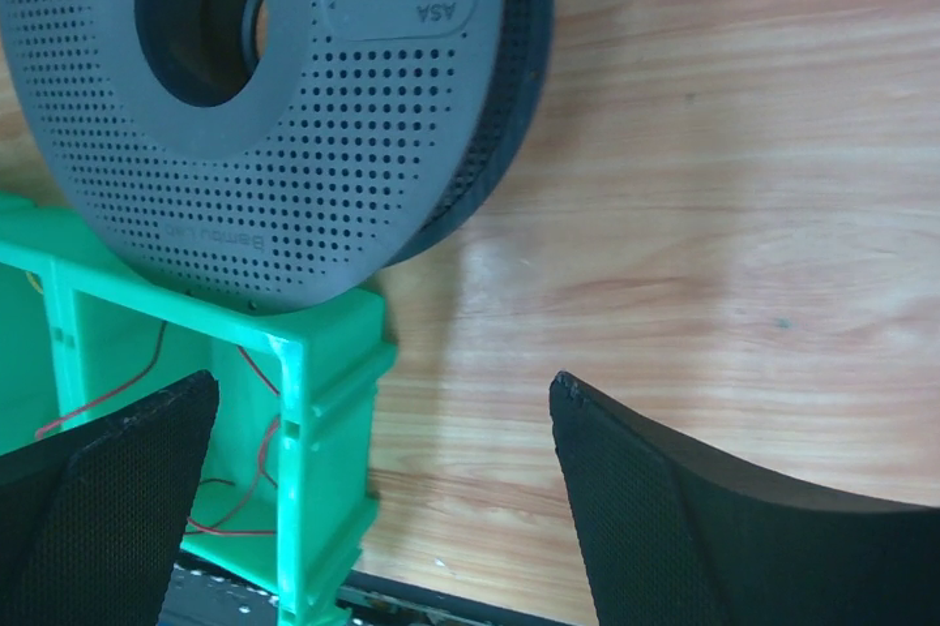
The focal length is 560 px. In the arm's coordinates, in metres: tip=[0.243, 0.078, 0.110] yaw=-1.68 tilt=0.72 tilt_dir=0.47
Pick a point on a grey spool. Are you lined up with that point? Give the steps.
Grey spool: pixel (268, 172)
Going straight down, the gripper lands at: (490, 299)
Error right in the image ≈ -0.055 m
Error up in the image ≈ 0.052 m
Image right, in the arm's axes = (cos(yaw), sin(yaw)) = (cos(-1.68), sin(-1.68)) = (-0.109, -0.994)
Image up, in the arm's axes = (-sin(yaw), cos(yaw)) = (0.994, -0.109)
Move = error right × image right + error up × image up = -0.055 × (-0.109, -0.994) + 0.052 × (0.994, -0.109) = (0.058, 0.049) m
Target = tip + move = (0.243, 0.078) + (0.058, 0.049) = (0.301, 0.127) m
Length of the move = √(0.058² + 0.049²) = 0.076 m
Lined up (within 0.02 m)? 0.076 ≥ 0.02, so no
